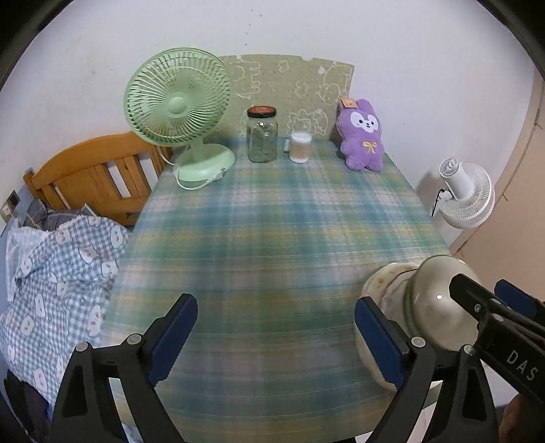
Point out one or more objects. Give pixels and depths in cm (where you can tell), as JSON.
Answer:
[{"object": "purple plush rabbit", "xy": [363, 136], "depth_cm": 47.9}, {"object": "small cotton-swab container", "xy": [300, 147], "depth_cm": 49.7}, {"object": "green desk fan", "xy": [177, 112], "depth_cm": 29.8}, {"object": "glass jar", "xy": [261, 134]}, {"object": "plaid-covered table", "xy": [273, 231], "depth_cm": 38.4}]

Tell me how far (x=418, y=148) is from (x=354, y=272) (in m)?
0.649

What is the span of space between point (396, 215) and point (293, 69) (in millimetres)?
470

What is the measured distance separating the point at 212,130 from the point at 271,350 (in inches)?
16.69

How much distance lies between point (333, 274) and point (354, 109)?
1.509ft

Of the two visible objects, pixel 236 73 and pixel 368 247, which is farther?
pixel 236 73

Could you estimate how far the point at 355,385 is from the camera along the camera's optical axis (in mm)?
221

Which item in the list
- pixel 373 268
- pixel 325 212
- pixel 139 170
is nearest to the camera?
pixel 373 268

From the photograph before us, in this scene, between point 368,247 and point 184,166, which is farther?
point 184,166

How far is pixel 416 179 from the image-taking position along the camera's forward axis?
0.737 metres

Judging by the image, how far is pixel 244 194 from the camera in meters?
0.447

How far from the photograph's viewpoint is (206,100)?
0.306 m

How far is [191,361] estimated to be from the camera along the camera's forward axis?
0.781 feet

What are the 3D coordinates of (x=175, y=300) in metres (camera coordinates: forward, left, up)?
(0.294, 0.156, -0.098)

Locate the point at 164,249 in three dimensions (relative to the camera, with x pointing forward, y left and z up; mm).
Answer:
(351, 205, -21)

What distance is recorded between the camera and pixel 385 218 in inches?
16.42

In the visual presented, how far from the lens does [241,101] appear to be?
0.505m

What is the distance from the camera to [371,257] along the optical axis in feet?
1.159
